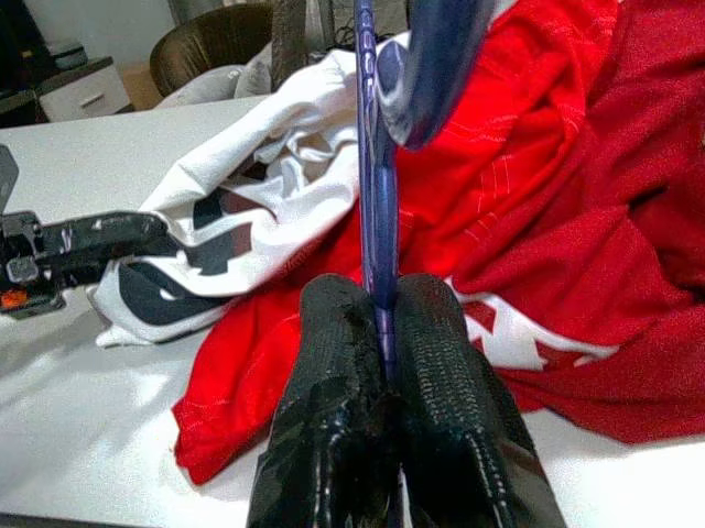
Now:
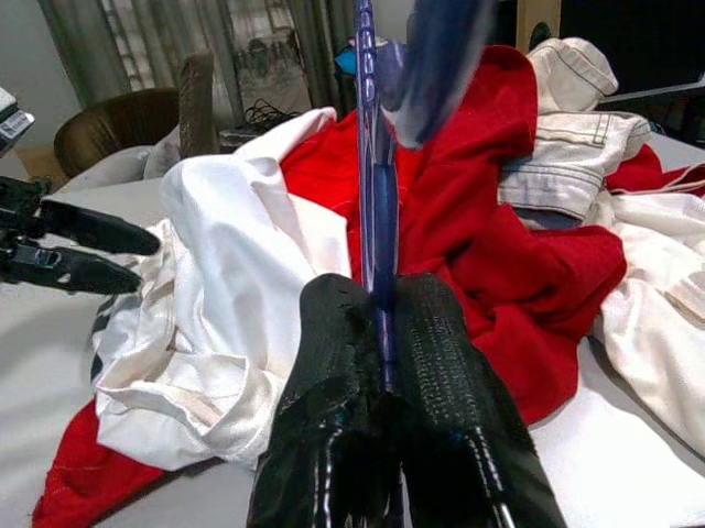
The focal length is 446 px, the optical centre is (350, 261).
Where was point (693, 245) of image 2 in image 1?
out of view
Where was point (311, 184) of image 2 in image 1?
hidden
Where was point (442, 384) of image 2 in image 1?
on the gripper
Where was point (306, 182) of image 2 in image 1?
hidden
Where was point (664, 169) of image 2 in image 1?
out of view
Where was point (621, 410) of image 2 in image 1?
out of view
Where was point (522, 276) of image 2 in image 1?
out of view
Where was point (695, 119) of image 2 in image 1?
out of view
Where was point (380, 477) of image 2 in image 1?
on the gripper
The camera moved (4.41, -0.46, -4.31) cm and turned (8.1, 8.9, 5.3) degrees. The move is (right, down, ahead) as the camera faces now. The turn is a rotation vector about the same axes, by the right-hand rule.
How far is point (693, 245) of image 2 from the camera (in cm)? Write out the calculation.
Match in image 1: out of view, so can't triangulate
Estimated depth ≈ 32.3 cm
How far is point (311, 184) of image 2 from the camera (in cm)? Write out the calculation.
Match in image 1: hidden, so can't triangulate
Estimated depth ≈ 36.5 cm
